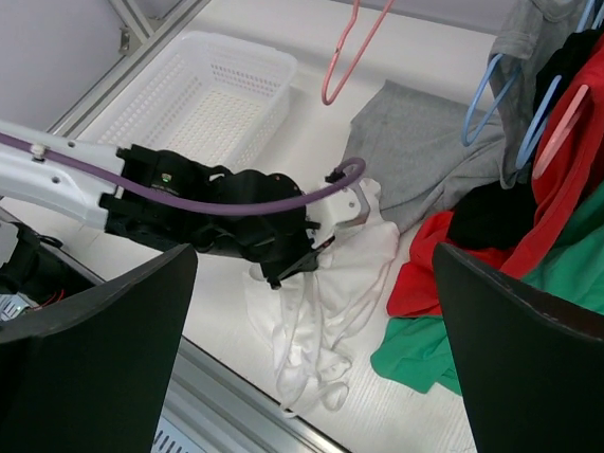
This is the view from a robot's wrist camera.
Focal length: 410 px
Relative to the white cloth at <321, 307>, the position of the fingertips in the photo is higher.
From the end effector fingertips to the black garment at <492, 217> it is 14.8 in.
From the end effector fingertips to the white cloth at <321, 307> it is 16.9 in.
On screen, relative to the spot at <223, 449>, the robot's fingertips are higher.
